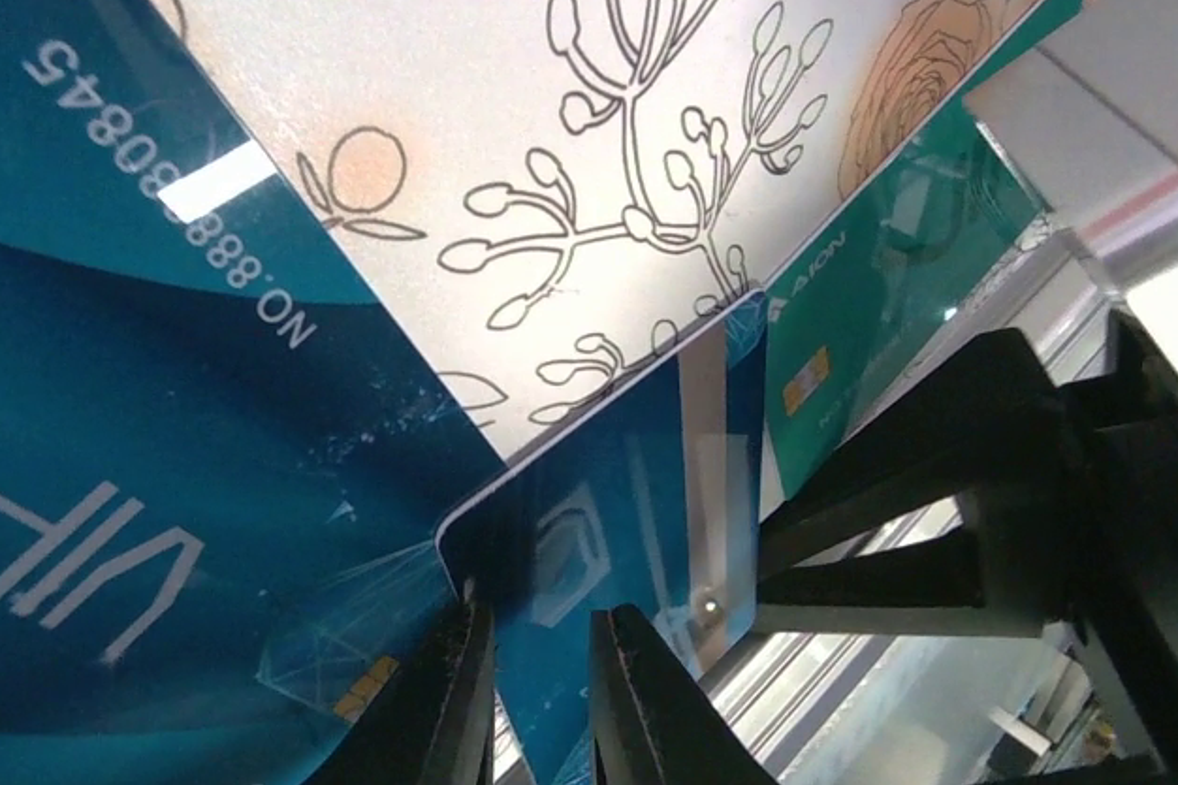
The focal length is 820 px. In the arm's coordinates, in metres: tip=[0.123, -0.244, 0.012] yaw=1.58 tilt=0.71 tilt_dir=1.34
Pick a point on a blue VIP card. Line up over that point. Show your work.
Blue VIP card: pixel (89, 497)
Going straight down, the gripper lands at: (507, 611)
Error right in the image ≈ -0.037 m
Error up in the image ≈ 0.040 m
Image right, in the arm's axes = (cos(yaw), sin(yaw)) = (cos(1.58), sin(1.58)) = (-0.009, 1.000)
Image up, in the arm's axes = (-sin(yaw), cos(yaw)) = (-1.000, -0.009)
Move = error right * image right + error up * image up = -0.037 * (-0.009, 1.000) + 0.040 * (-1.000, -0.009) = (-0.040, -0.037) m
Target = tip + move = (0.123, -0.244) + (-0.040, -0.037) = (0.083, -0.281) m
Distance to move = sqrt((-0.040)^2 + (-0.037)^2) = 0.054 m
Lined up already (within 0.02 m)? 0.054 >= 0.02, so no
